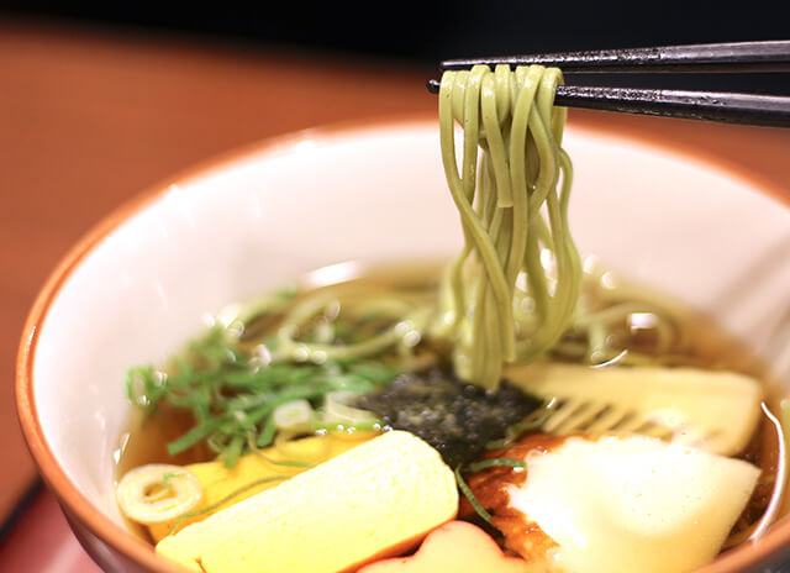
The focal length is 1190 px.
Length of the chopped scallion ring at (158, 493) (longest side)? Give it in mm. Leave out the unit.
18
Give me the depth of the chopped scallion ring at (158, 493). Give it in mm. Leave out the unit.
250
